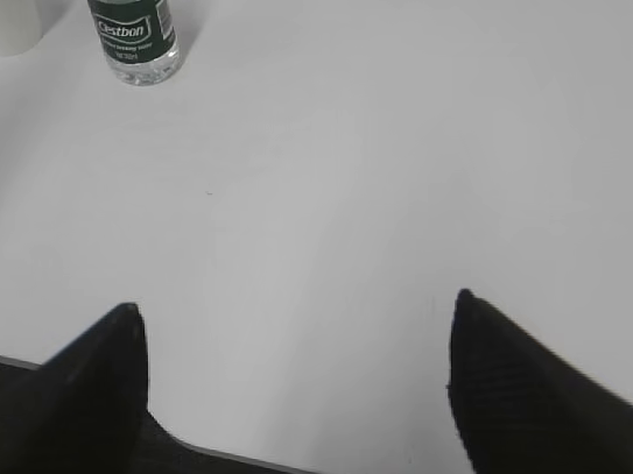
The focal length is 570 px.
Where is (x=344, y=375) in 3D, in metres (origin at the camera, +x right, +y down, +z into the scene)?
(0.016, 0.081, 0.340)

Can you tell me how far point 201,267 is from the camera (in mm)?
375

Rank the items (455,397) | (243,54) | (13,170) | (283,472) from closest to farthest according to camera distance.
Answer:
1. (455,397)
2. (283,472)
3. (13,170)
4. (243,54)

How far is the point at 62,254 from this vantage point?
0.377m

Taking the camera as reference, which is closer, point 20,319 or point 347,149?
point 20,319

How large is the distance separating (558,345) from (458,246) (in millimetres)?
86

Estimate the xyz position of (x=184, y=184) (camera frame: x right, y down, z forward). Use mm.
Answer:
(-95, -38, 410)

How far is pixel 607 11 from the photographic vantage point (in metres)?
0.529

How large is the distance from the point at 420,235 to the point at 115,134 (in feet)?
0.790

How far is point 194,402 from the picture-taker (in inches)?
12.98

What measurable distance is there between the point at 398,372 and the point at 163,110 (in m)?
0.269

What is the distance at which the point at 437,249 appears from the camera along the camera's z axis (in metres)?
0.387

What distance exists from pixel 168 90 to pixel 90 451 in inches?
16.06

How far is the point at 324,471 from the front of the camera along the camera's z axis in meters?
0.312

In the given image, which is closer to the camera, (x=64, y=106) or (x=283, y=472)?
(x=283, y=472)

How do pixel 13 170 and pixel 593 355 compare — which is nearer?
pixel 593 355

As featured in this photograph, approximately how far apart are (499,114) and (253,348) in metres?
0.269

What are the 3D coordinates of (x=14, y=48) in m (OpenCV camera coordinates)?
(-0.252, -0.158, 0.473)

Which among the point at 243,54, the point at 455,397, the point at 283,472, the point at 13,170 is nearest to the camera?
the point at 455,397

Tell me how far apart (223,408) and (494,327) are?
252 millimetres

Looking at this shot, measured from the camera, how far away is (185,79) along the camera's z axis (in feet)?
1.531

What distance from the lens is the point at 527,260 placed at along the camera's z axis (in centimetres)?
38.5

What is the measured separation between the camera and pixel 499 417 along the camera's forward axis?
0.324 ft
